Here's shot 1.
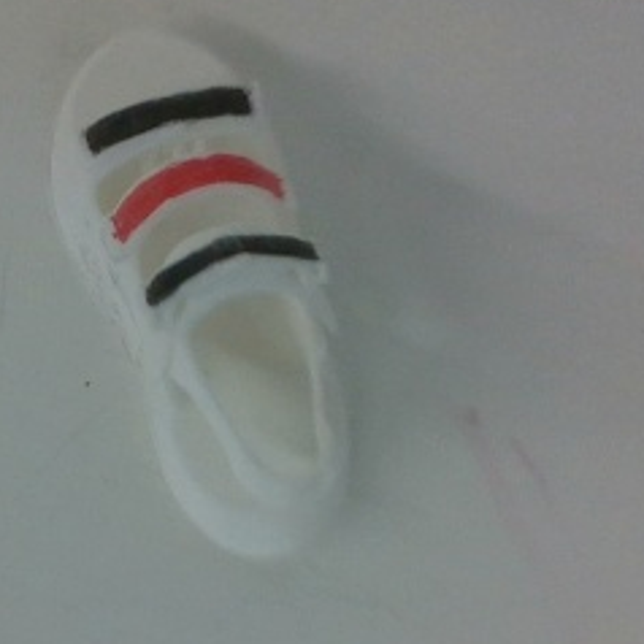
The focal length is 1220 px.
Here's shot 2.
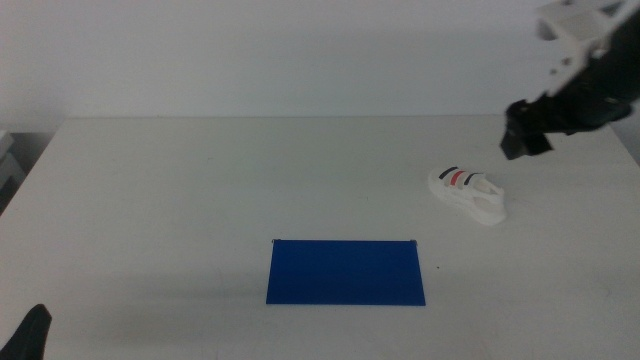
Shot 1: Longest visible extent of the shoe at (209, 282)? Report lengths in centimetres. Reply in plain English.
End to end, the shoe at (209, 282) spans about 14.1 centimetres.
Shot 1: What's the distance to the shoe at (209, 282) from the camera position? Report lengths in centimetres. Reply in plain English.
The range from the camera to the shoe at (209, 282) is 28.0 centimetres.
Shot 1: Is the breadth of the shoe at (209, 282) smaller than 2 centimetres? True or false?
False.
